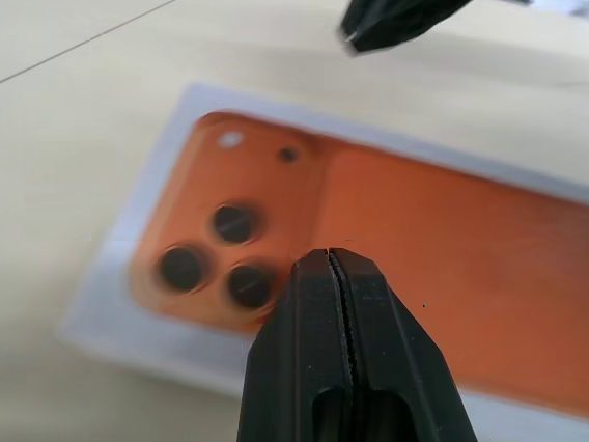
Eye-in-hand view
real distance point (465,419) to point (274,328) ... 3.1cm
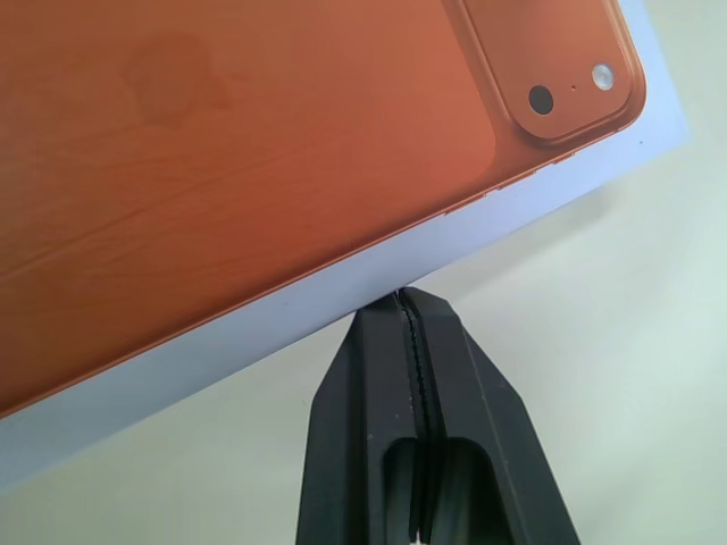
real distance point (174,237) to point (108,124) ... 2.4cm
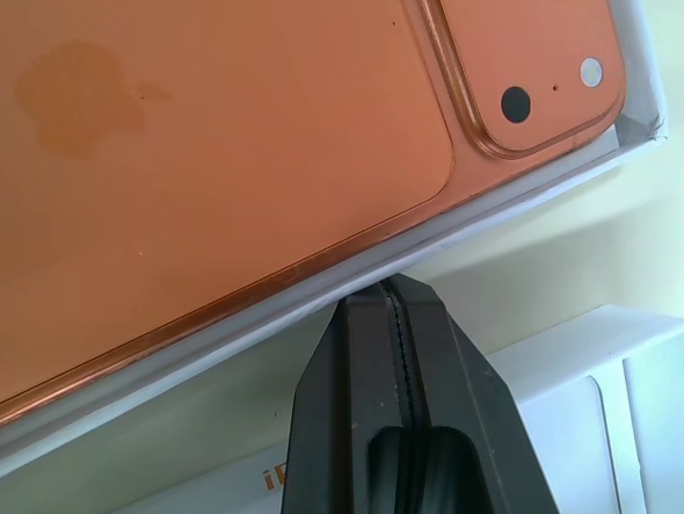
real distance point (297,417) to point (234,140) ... 4.8cm
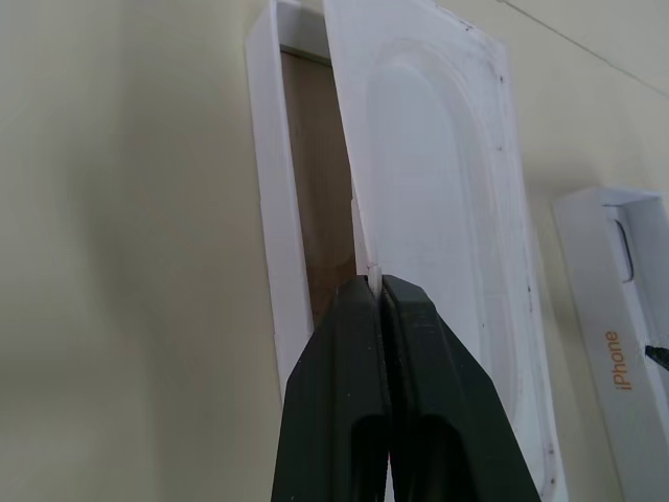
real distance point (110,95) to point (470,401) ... 11.8cm
